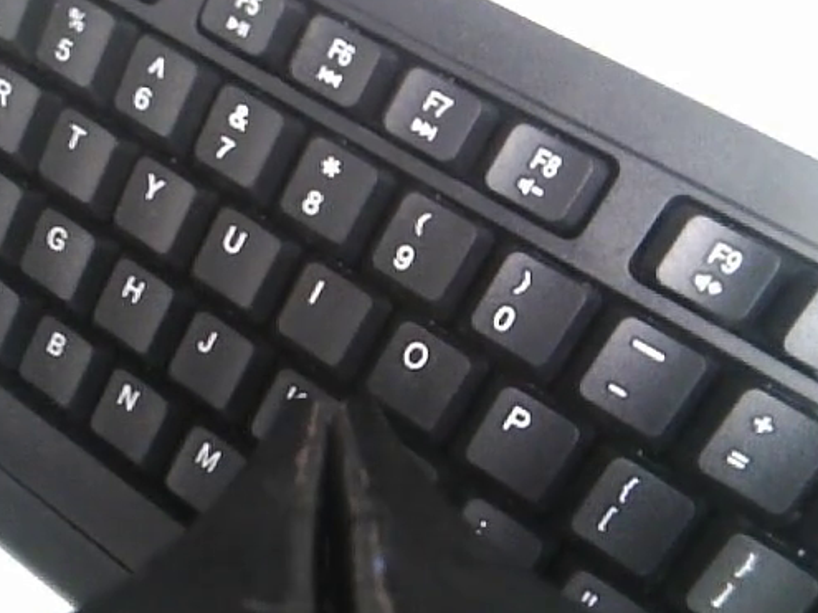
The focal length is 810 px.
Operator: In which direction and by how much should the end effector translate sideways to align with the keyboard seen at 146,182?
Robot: 33 millimeters left.
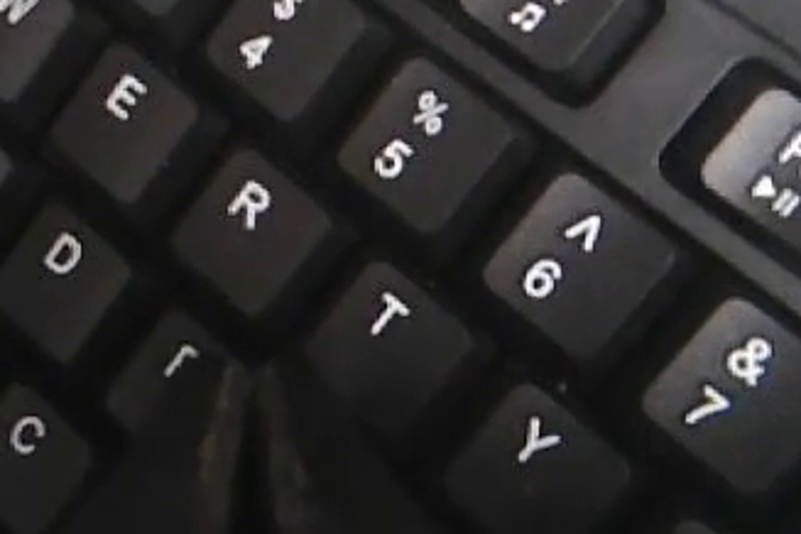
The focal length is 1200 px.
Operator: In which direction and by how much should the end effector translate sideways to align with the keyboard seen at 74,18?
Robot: 19 millimeters left.
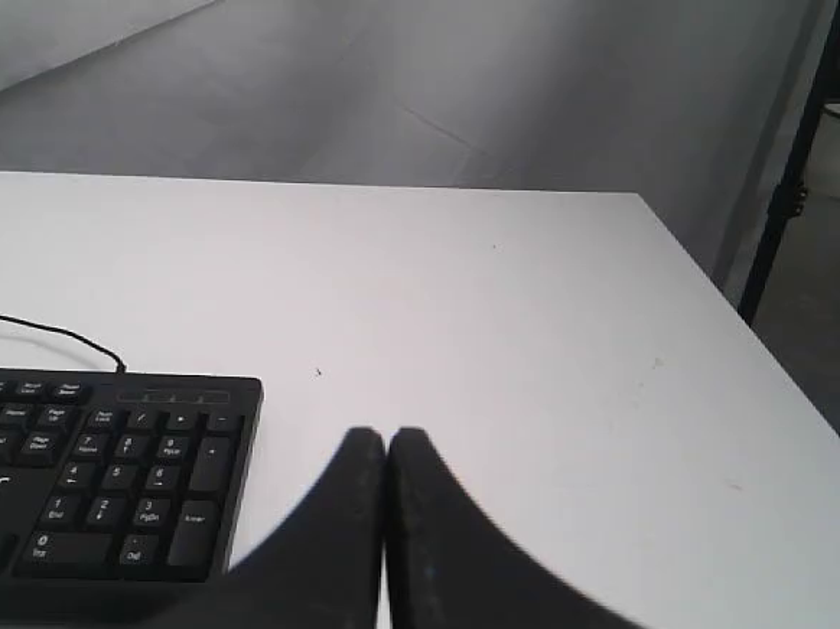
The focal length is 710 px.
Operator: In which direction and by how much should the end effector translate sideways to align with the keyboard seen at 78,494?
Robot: 130 millimeters left.
